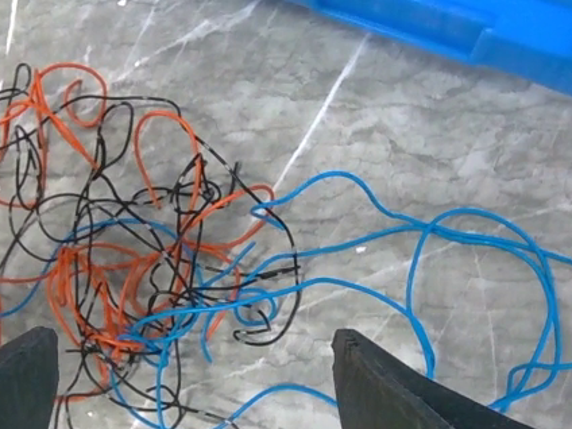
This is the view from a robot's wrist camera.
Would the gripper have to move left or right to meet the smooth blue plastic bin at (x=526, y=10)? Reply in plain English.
Right, I think.

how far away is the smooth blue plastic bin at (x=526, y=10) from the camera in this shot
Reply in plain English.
Somewhere near 191 millimeters.

